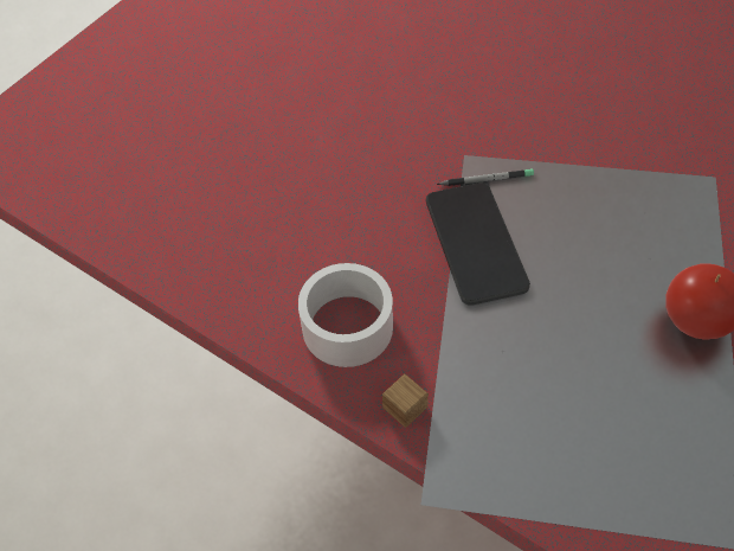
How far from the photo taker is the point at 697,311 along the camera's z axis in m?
0.84

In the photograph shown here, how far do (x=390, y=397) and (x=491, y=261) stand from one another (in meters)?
0.20

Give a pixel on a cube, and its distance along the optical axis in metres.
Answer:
[405,401], 0.822 metres

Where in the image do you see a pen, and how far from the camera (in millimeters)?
[488, 178], 1009 millimeters

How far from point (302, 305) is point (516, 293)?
0.23 m

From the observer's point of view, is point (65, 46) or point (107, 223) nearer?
point (107, 223)

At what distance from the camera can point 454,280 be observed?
36.74 inches

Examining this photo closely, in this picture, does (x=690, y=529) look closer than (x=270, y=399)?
Yes

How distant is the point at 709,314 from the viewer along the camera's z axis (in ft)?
2.74

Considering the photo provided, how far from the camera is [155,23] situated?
120.1 centimetres

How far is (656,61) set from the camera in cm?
112.1

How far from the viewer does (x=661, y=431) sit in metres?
0.83

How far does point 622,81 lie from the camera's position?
3.616 ft

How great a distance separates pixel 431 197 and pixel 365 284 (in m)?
0.15

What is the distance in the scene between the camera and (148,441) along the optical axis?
1623 mm

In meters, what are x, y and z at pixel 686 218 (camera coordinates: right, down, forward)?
(0.350, -0.062, 0.973)

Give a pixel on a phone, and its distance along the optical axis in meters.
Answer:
(477, 244), 0.952 meters

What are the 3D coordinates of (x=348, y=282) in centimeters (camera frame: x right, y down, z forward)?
(-1.9, 0.7, 90.8)

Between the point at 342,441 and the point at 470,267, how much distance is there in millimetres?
759

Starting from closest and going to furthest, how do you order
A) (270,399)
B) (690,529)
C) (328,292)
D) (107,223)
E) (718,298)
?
1. (690,529)
2. (718,298)
3. (328,292)
4. (107,223)
5. (270,399)
